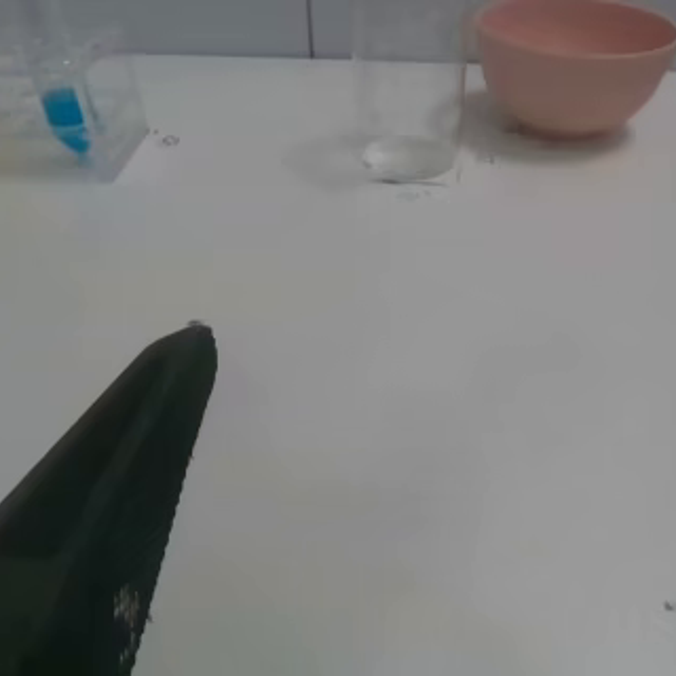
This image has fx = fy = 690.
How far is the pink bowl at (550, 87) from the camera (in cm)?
47.0
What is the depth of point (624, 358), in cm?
33.9
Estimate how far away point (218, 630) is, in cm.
23.1
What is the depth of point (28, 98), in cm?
45.1
